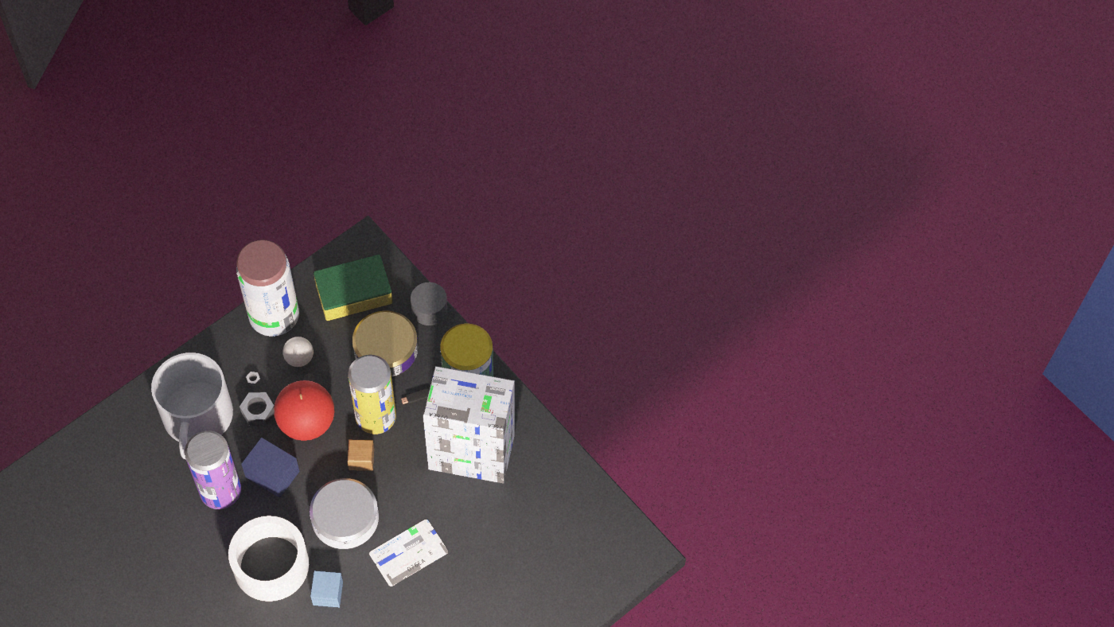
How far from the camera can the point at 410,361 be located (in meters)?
2.555

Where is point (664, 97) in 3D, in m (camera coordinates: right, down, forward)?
(0.211, -0.427, 3.834)

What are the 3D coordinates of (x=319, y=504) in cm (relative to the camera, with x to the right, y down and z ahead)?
(-29.8, 23.9, 243.9)

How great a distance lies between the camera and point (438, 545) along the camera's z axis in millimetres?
2453

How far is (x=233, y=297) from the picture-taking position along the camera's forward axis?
3609mm

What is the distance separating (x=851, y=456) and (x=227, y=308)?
1.175m

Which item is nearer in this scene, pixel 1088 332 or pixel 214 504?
pixel 214 504

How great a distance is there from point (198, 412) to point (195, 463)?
18.4 cm

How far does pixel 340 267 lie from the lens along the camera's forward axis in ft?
8.515

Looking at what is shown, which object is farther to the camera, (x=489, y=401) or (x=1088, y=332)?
(x=1088, y=332)

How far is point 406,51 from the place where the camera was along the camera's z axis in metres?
3.873

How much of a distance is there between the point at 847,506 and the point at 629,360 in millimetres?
478

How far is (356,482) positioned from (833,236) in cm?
150.9

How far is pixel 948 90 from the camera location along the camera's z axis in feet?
12.647

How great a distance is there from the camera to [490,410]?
2357mm

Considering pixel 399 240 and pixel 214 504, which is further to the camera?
pixel 399 240

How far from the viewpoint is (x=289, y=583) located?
238.7 cm
